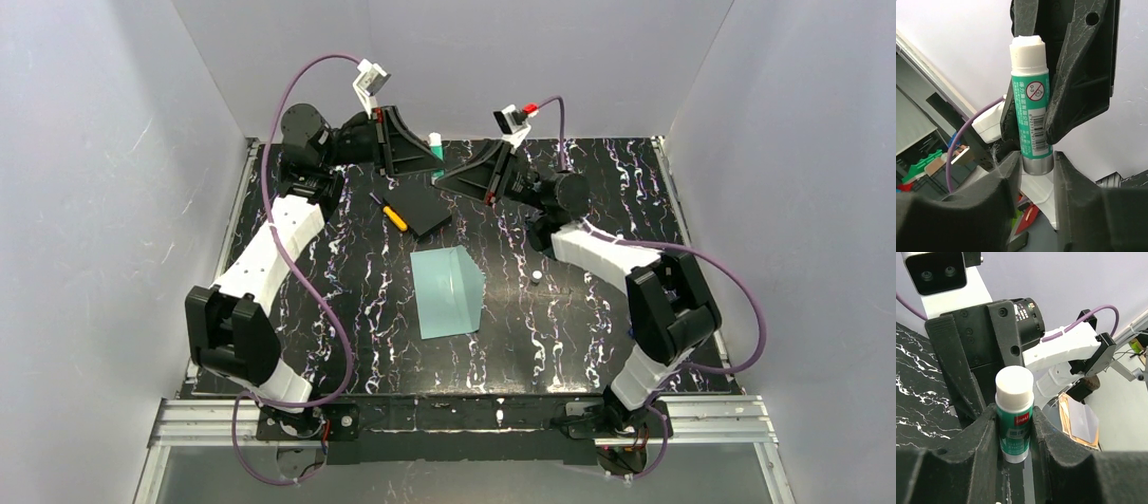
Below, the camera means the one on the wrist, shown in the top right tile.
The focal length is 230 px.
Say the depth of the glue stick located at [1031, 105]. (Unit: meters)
0.12 meters from the camera.

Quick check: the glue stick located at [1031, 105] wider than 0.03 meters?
No.

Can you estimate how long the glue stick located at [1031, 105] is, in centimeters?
It's 7 centimeters long.

